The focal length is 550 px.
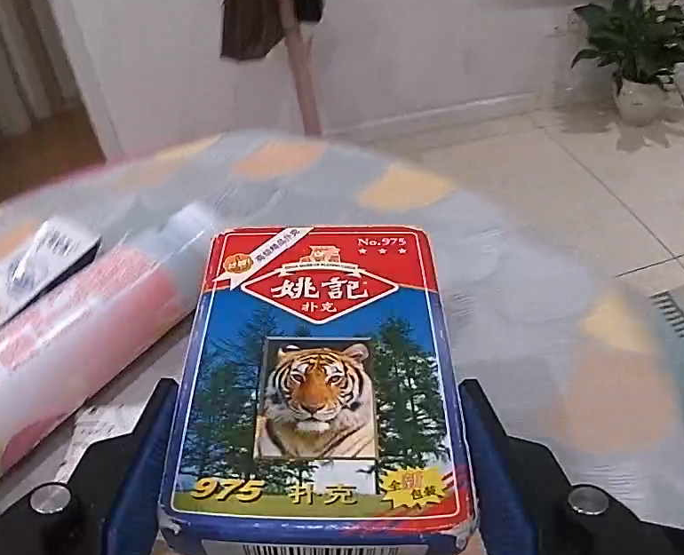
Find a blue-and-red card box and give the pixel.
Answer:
(316, 386)

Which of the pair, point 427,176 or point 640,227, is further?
point 640,227

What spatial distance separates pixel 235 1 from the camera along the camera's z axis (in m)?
1.218

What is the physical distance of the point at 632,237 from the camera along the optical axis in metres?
1.322

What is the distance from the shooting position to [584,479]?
0.545 ft

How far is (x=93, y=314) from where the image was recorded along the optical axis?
20.4 centimetres

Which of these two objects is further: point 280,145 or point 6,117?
point 6,117

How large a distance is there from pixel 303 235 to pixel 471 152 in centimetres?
169.2

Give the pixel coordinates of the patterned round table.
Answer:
(547, 395)

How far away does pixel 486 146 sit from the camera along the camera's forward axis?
174.8cm

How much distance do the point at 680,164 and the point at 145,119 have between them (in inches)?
70.25

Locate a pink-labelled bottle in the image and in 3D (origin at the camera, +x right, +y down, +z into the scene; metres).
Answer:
[59,360], at (-0.110, 0.033, 0.192)

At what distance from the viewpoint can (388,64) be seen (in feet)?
5.629

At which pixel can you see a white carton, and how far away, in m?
(32, 271), 0.249 m

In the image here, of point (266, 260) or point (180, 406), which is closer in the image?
point (180, 406)

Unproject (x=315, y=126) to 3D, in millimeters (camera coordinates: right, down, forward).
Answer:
(-77, -452, 1601)

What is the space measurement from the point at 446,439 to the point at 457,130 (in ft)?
6.158

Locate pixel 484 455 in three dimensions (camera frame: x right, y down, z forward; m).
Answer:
(0.026, 0.032, 0.093)

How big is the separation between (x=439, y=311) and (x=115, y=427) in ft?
0.496

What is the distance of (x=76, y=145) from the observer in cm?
242.3

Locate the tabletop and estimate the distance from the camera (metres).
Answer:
(547, 306), 0.222 metres

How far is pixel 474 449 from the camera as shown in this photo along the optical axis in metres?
0.098
